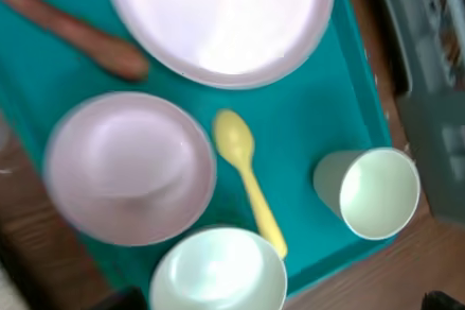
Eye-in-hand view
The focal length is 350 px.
Cutting the print down the middle and keeping only the left piece, would you still have most of the pink bowl at [131, 164]?
=> yes
With col = 1 - int(2 * x / width), which index would the orange stick at [78, 32] get, column 1 or column 0?
=> column 1
To switch this shot from landscape to portrait, suppose you rotate it a quarter turn to the left, counterclockwise. Would the yellow spoon at [247, 175] then sit above or below the white cup at [370, 191]?
=> below
When shrinking the frame from the left edge only, which survives the crop longest, the yellow spoon at [247, 175] or the orange stick at [78, 32]?
=> the yellow spoon
